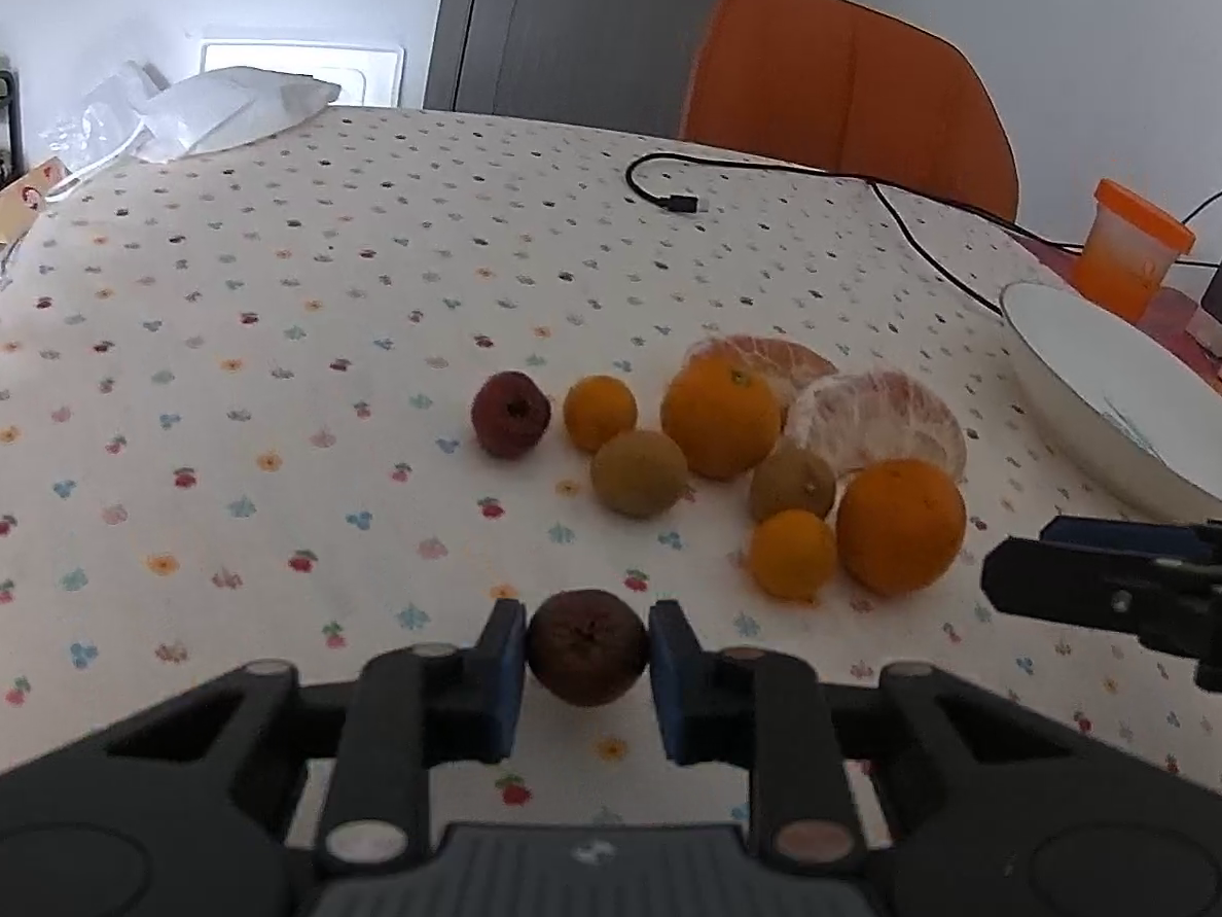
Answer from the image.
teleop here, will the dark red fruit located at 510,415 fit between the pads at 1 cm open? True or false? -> false
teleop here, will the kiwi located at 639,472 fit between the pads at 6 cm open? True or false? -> true
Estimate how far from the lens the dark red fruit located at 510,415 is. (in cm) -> 22.8
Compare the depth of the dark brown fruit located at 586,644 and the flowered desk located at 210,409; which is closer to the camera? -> dark brown fruit
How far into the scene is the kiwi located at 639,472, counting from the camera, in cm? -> 22.2
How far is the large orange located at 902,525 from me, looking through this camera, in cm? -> 21.1
